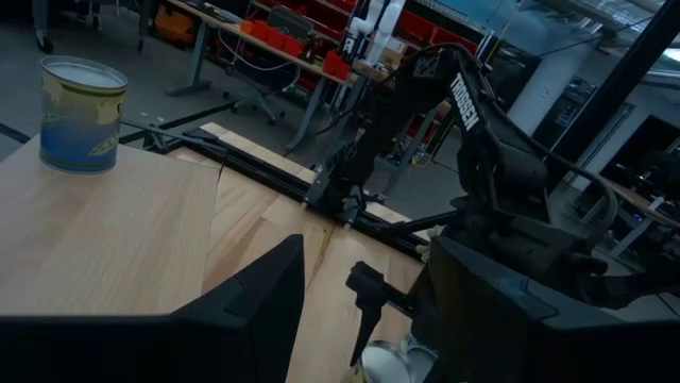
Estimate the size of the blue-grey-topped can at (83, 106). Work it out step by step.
Real size ≈ 11.4 cm
Opposite edges: (83, 172), (84, 60)
Apparent size = √((84 - 83)² + (172 - 60)²) = 112 px
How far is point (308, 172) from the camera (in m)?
0.94
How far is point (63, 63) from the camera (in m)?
0.33
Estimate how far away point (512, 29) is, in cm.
500.0
